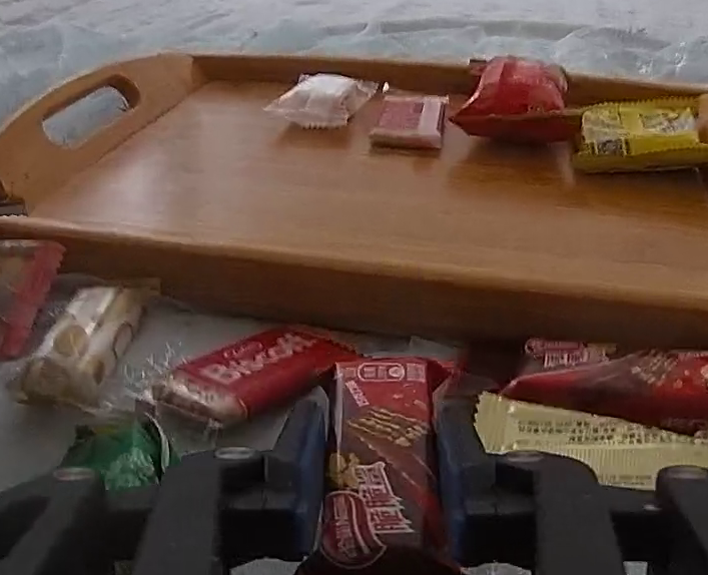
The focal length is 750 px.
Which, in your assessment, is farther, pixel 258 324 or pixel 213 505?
pixel 258 324

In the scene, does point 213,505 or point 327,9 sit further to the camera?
point 327,9

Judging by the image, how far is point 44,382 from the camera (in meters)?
0.204

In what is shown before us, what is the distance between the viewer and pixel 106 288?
0.245m

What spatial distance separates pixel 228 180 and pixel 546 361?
0.183m

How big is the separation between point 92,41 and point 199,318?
40.3 centimetres

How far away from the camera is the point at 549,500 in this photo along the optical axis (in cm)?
8.5

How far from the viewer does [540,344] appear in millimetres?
214

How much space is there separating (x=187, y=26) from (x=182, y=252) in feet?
1.632

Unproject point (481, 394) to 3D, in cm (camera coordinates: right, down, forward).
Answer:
(3.5, 2.9, 20.1)

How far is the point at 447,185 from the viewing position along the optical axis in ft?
1.070

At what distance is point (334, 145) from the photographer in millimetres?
366

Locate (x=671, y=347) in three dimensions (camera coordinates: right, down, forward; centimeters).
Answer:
(9.5, 1.9, 21.1)

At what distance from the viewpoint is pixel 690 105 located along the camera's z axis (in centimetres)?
36.8

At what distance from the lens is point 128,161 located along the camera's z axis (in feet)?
1.180

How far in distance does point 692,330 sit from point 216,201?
0.202 meters

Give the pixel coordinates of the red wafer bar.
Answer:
(382, 472)

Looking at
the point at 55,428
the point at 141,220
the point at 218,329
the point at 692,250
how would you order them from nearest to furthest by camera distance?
the point at 55,428, the point at 218,329, the point at 692,250, the point at 141,220
